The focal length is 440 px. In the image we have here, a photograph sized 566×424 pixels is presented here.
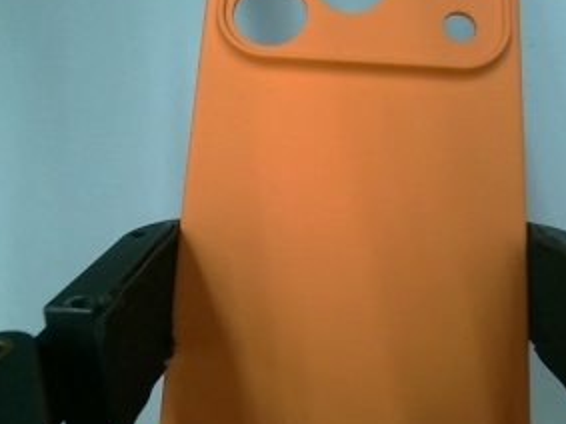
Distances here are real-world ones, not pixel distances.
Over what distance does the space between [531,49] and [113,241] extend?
0.647 feet

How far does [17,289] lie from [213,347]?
12.8cm

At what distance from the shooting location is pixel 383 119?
8.3 cm

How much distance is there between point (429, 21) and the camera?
0.279 feet

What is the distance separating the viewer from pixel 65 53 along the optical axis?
0.661 feet

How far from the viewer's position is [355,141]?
0.271 feet

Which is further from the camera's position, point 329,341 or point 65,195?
point 65,195

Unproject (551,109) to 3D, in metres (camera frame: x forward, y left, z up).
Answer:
(0.179, -0.115, 0.044)

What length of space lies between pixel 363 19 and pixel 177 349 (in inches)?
2.87

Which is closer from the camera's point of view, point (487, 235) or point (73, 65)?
point (487, 235)

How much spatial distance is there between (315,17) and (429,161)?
37 millimetres

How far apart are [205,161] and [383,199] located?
3.5cm

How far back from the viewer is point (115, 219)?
0.579 feet

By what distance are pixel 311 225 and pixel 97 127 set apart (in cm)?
14.3

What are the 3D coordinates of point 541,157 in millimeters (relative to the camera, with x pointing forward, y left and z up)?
(173, -107, 23)

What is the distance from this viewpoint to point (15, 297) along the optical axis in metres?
0.17

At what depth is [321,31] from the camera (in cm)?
8.6

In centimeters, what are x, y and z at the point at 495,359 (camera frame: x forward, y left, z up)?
(7.5, -3.8, -2.6)

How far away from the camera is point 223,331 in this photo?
0.08 m

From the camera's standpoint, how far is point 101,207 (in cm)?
17.8
